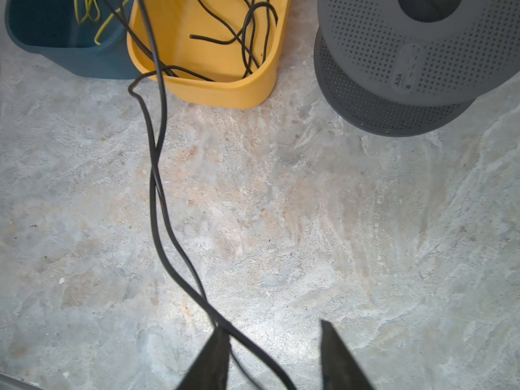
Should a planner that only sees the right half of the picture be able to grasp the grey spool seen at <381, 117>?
Yes
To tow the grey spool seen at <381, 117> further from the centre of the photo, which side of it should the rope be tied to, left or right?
Right
